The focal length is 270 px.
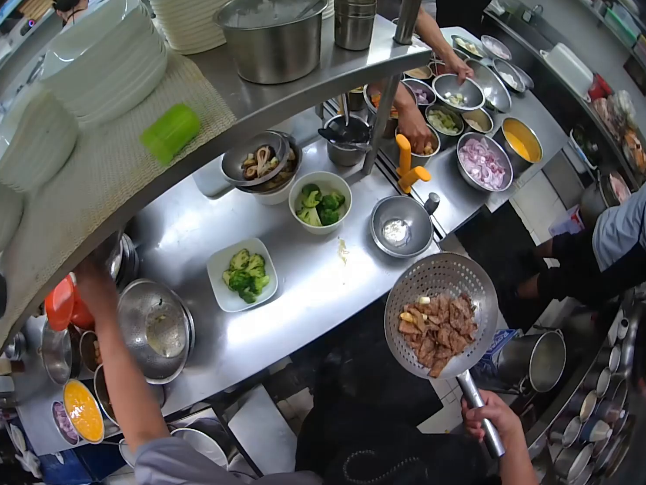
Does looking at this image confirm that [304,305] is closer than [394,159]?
Yes

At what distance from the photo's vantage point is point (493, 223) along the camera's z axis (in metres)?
1.61

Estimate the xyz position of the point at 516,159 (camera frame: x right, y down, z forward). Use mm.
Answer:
(625, -265, 662)

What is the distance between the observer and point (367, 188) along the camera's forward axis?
700mm

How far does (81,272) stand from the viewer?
0.32 meters

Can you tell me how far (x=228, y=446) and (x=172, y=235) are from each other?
0.59 m

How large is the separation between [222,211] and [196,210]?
0.267 feet

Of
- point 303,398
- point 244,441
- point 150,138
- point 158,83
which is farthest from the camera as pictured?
point 303,398

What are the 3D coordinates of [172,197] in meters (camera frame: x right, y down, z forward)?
(-0.425, -0.129, 0.670)

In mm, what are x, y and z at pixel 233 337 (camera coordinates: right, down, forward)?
(-215, 230, 592)

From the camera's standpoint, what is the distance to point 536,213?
1619 mm

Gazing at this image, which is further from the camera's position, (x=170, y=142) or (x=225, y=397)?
(x=225, y=397)

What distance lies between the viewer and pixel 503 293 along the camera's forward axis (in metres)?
1.42

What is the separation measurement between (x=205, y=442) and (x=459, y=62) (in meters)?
1.32

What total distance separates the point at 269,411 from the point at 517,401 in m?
1.43

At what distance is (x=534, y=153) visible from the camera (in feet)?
2.10

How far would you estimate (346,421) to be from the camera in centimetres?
116.5

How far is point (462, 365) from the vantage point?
1.419 feet

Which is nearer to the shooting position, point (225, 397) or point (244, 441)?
point (225, 397)

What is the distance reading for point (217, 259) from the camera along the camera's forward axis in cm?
58.5

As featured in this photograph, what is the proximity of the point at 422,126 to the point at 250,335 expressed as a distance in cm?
64.6

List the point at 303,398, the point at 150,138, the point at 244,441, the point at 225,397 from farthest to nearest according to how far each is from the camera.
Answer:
1. the point at 303,398
2. the point at 244,441
3. the point at 225,397
4. the point at 150,138

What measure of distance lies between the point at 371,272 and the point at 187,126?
0.51 m
